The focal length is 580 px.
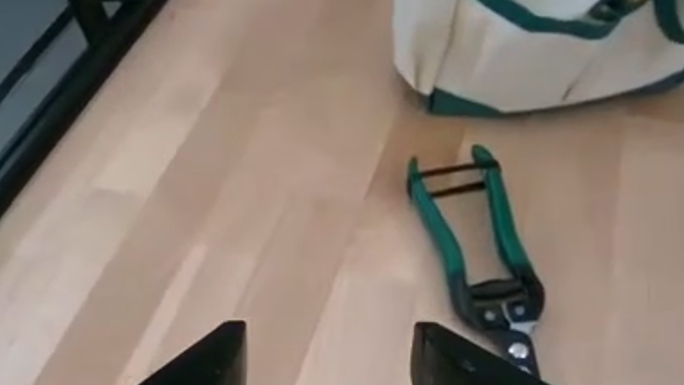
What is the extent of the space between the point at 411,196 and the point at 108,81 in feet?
0.892

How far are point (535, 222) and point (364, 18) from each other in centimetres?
23.1

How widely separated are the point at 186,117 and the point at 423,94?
17.2 cm

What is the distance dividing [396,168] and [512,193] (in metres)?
0.071

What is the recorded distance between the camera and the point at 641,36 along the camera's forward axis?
336 millimetres

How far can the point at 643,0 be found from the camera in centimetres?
31.4

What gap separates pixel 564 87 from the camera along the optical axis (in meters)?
0.366

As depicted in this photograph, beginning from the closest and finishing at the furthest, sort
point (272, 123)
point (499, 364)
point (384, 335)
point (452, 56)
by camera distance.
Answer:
1. point (499, 364)
2. point (384, 335)
3. point (452, 56)
4. point (272, 123)

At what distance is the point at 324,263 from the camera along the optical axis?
34.0cm

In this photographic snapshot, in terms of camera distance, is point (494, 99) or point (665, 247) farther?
point (494, 99)

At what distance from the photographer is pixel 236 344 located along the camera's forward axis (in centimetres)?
9.0

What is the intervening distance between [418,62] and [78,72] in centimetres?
26.5

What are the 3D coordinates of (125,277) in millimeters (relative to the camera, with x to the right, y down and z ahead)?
(-133, 52, 342)

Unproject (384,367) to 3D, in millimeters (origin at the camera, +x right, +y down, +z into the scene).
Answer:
(21, 90, 296)

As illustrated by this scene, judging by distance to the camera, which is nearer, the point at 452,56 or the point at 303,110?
the point at 452,56

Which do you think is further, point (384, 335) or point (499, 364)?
point (384, 335)

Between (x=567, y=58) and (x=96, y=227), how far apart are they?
30.3 cm

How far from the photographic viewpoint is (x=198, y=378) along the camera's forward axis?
0.075 m

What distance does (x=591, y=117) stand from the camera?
0.399 meters

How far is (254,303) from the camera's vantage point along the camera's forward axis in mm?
326

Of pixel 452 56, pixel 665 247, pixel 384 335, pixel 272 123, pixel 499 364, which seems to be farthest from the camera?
pixel 272 123

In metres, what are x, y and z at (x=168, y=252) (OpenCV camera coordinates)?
(-0.109, 0.038, 0.353)

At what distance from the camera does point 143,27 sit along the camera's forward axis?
506mm
